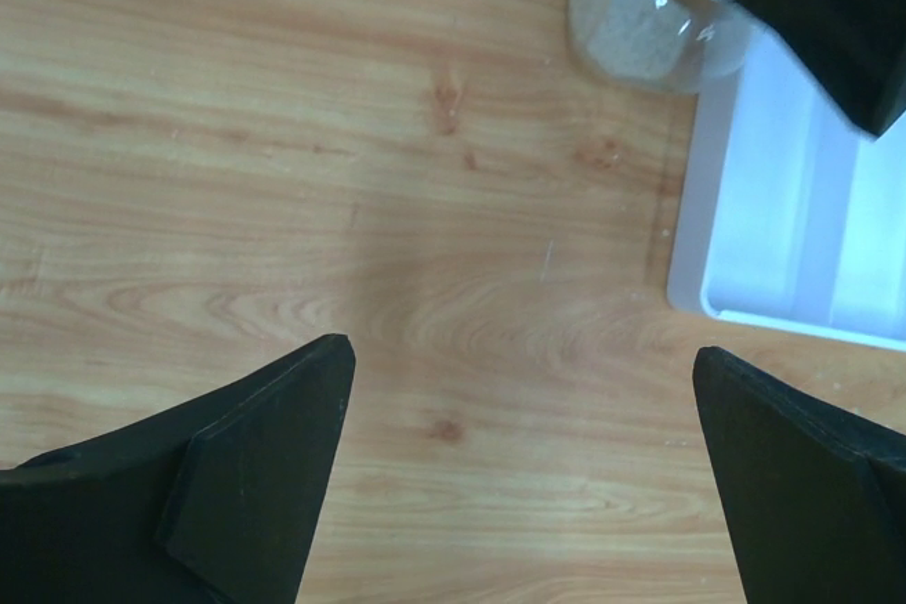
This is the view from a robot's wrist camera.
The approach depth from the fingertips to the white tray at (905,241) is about 17.8 centimetres.
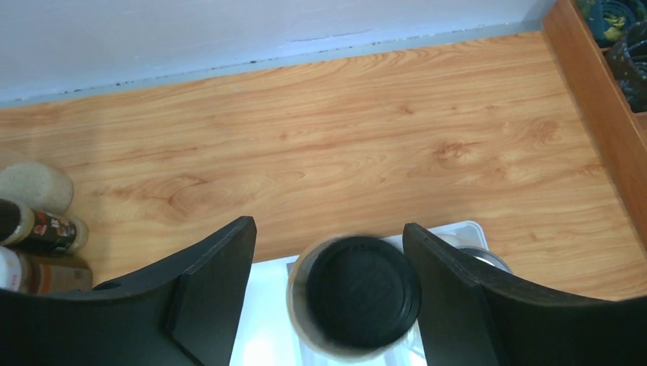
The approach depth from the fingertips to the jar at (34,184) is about 12.0 centimetres.
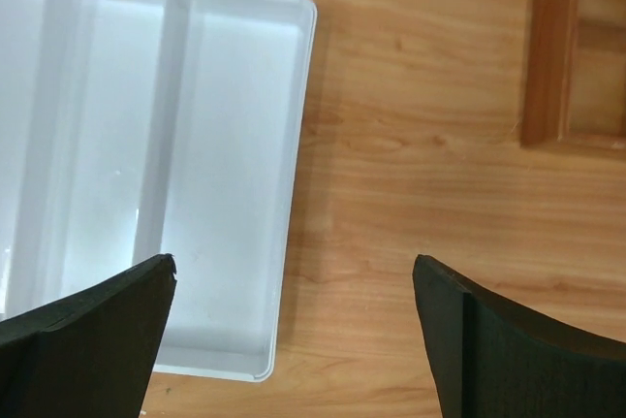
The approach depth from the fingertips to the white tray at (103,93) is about 18.9 centimetres.
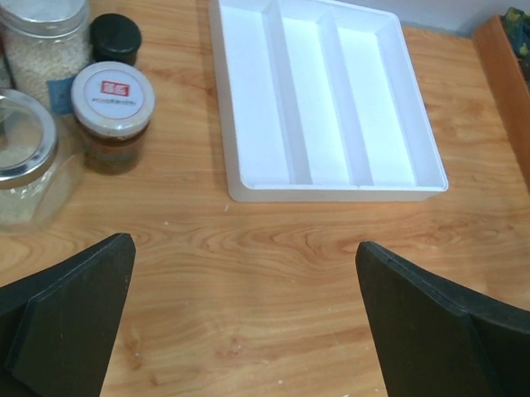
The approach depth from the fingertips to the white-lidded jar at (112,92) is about 16.9 centimetres.
